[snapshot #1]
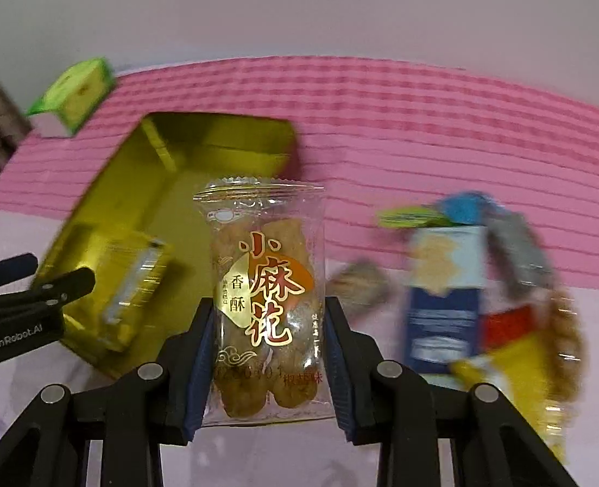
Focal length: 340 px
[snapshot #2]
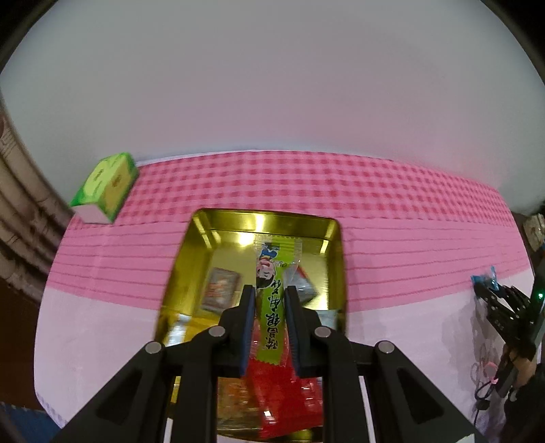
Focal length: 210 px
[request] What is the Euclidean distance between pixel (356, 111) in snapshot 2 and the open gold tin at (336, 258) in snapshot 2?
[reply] Somewhere around 26.2 centimetres.
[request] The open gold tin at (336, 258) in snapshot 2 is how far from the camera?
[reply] Roughly 22.2 centimetres from the viewpoint.
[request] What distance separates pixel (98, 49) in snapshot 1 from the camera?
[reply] Estimated at 43.7 centimetres.
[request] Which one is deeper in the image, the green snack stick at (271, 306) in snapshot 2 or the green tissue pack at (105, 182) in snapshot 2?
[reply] Looks like the green tissue pack.
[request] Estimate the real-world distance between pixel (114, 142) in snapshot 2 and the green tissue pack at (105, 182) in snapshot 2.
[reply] Somewhere around 15.1 centimetres.
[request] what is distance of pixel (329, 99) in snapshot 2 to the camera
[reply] Its depth is about 28.5 centimetres.
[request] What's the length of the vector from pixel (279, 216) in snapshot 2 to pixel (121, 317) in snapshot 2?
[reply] About 24.2 centimetres.
